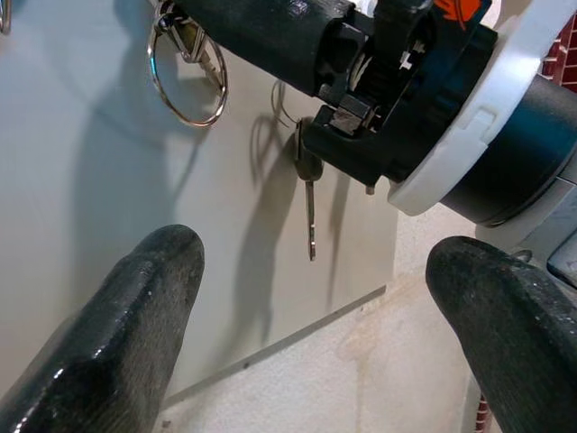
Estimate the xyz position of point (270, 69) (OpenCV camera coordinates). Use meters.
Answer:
(-0.007, -0.047, 0.117)

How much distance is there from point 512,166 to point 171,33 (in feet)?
0.387

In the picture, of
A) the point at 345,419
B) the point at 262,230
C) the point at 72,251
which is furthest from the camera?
the point at 345,419

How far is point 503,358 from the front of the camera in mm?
70

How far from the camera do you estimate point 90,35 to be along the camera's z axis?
0.122 metres

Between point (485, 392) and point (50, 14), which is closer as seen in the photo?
point (485, 392)

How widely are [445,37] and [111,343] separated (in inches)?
4.05

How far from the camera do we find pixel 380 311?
335 mm

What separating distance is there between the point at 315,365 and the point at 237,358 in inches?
3.46

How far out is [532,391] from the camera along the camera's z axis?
6.2 centimetres

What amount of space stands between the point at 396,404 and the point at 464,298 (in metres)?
0.378

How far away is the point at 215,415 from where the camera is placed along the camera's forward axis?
20.8 centimetres

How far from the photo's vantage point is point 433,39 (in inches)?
3.84

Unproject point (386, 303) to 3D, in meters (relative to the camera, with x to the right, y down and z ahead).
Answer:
(0.085, 0.081, 0.341)

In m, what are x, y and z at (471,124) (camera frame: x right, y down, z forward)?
(0.046, -0.024, 0.095)

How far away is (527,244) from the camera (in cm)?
10.7

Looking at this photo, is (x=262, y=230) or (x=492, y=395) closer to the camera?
(x=492, y=395)

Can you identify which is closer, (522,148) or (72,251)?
(522,148)

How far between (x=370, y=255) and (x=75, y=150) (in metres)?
0.225

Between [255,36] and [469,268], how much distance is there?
0.286 ft

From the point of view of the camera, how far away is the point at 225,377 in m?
0.207

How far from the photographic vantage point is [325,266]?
0.825ft

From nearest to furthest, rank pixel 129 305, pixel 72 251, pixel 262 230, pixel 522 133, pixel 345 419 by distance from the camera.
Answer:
pixel 129 305
pixel 522 133
pixel 72 251
pixel 262 230
pixel 345 419
